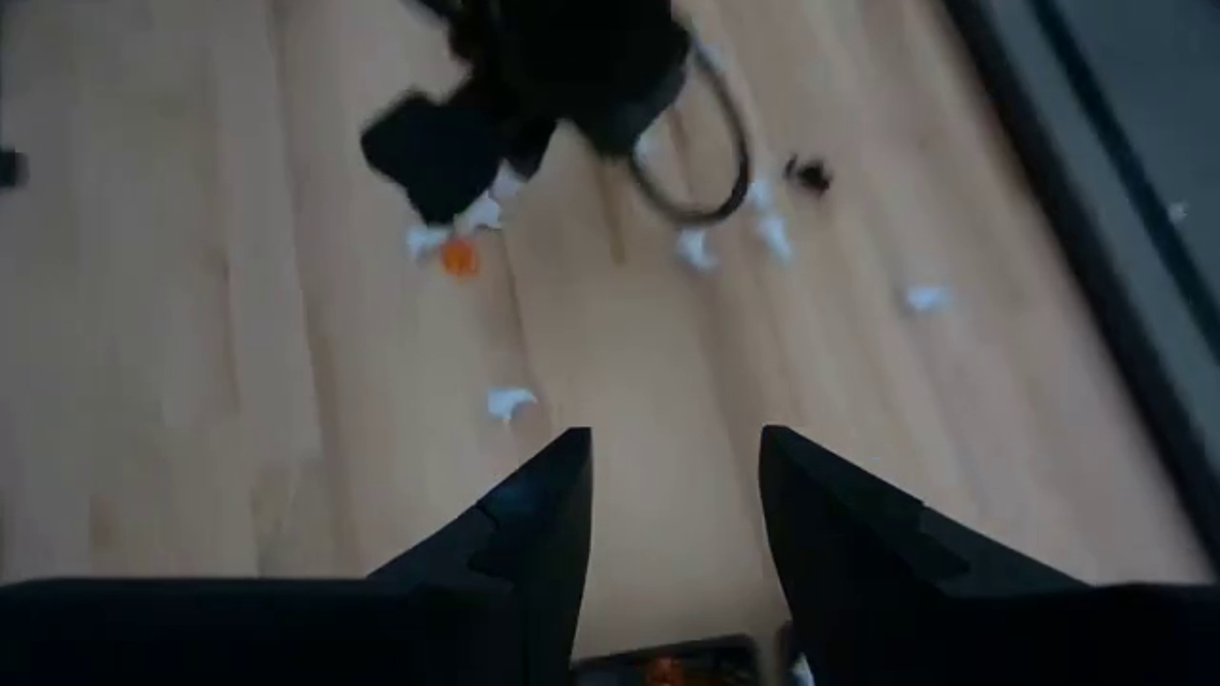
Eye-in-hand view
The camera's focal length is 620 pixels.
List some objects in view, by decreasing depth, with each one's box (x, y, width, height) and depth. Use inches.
- small black object: [783, 156, 50, 40]; 17.6 in
- orange object: [440, 238, 38, 40]; 16.6 in
- small black object: [0, 149, 25, 40]; 16.6 in

